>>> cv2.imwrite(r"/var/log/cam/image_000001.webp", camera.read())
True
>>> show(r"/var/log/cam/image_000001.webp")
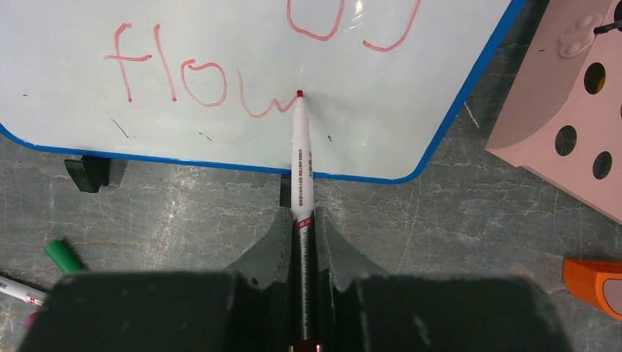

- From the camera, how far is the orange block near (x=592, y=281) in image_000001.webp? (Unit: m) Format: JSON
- {"estimate_m": 0.246}
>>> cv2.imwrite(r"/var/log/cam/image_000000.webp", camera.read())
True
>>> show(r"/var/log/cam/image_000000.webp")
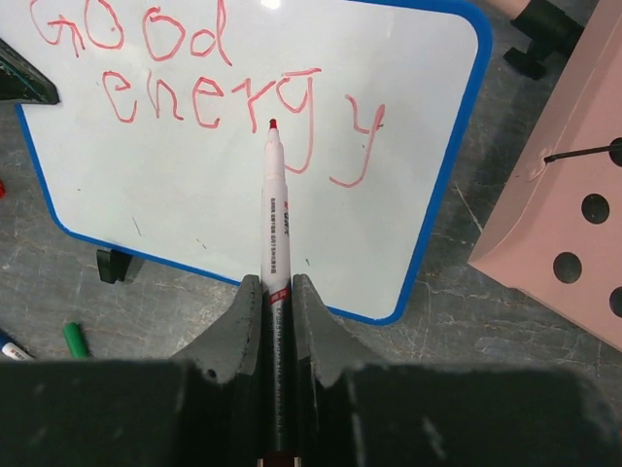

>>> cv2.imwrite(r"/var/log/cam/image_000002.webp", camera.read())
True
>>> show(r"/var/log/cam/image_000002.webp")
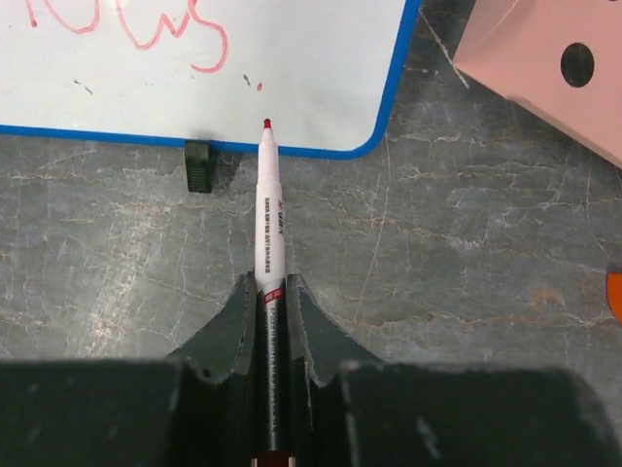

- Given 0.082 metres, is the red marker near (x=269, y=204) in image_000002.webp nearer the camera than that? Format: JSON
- {"estimate": false}
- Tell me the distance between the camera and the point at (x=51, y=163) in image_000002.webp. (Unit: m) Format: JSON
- {"estimate_m": 0.242}
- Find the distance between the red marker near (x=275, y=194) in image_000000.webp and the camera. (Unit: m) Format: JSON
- {"estimate_m": 0.156}
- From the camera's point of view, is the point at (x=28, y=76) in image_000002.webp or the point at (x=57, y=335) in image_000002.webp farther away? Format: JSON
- {"estimate": "point at (x=57, y=335) in image_000002.webp"}
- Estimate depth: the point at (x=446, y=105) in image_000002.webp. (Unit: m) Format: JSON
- {"estimate_m": 0.259}
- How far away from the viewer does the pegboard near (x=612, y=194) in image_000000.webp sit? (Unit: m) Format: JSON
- {"estimate_m": 0.278}
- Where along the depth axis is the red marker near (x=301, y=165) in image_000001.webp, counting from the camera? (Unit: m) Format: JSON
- {"estimate_m": 0.149}
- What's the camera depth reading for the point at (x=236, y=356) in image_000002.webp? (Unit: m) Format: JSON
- {"estimate_m": 0.077}
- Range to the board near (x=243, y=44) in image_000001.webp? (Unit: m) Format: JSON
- {"estimate_m": 0.158}
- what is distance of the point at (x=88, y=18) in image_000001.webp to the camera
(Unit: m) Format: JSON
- {"estimate_m": 0.151}
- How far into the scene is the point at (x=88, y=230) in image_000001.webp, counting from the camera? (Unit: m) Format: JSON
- {"estimate_m": 0.258}
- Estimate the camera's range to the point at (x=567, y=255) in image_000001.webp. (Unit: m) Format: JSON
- {"estimate_m": 0.274}
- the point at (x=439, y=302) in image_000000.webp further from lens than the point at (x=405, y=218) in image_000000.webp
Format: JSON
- {"estimate": true}
